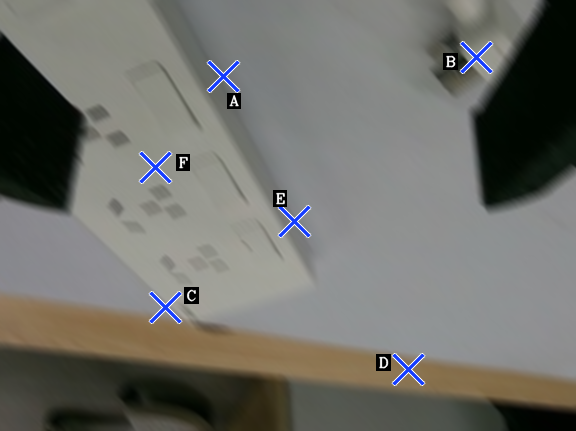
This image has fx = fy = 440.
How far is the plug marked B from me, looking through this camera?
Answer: About 159 millimeters
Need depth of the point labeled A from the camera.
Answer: About 194 millimeters
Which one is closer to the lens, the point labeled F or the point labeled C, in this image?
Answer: The point labeled F
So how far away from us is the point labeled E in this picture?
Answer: About 251 millimeters
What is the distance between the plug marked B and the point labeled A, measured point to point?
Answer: About 104 millimeters
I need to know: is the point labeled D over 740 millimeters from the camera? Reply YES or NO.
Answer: NO
